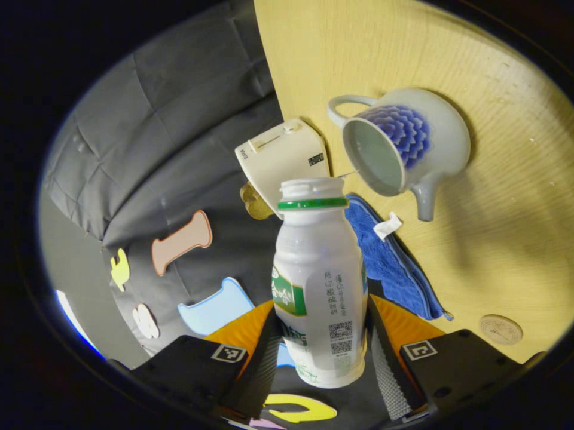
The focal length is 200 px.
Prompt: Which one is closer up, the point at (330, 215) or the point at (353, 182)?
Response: The point at (330, 215).

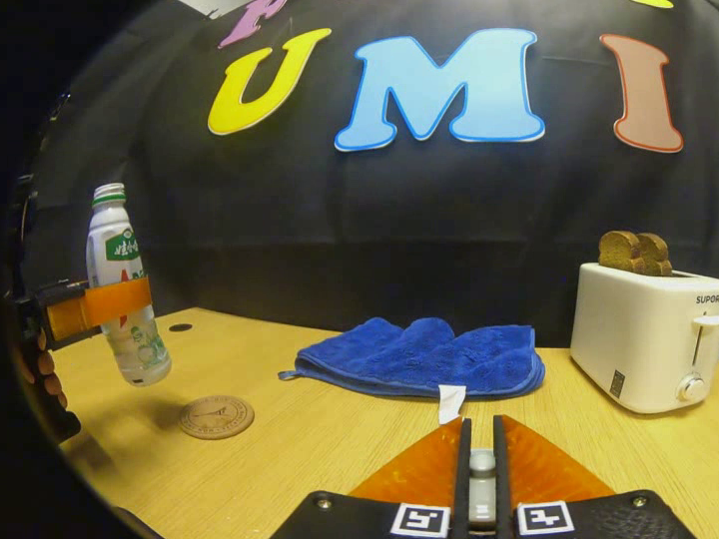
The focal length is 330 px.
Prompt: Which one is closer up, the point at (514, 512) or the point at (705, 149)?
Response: The point at (514, 512).

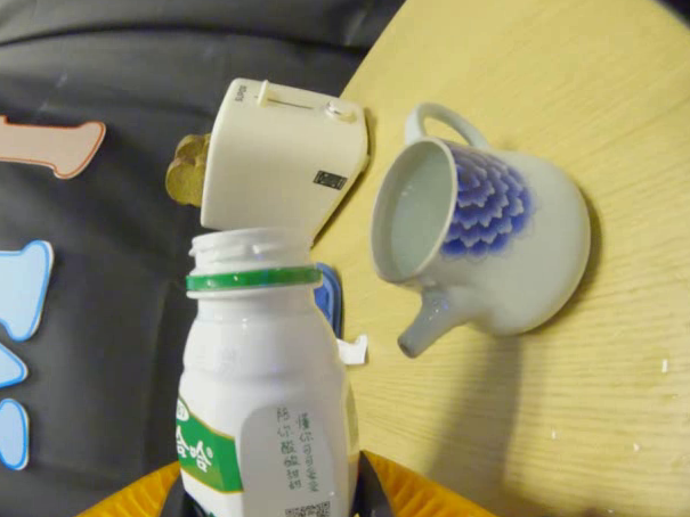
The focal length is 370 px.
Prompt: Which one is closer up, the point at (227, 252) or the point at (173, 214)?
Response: The point at (227, 252).

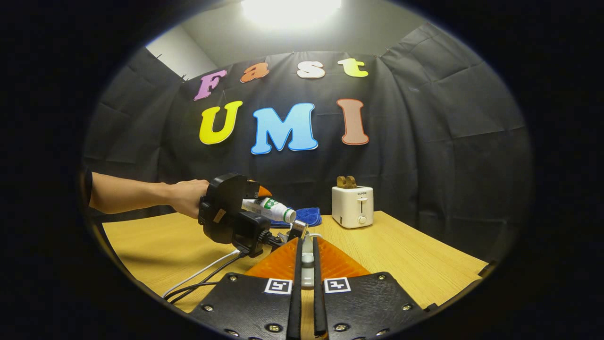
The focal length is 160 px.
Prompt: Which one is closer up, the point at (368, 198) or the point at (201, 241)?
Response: The point at (201, 241).

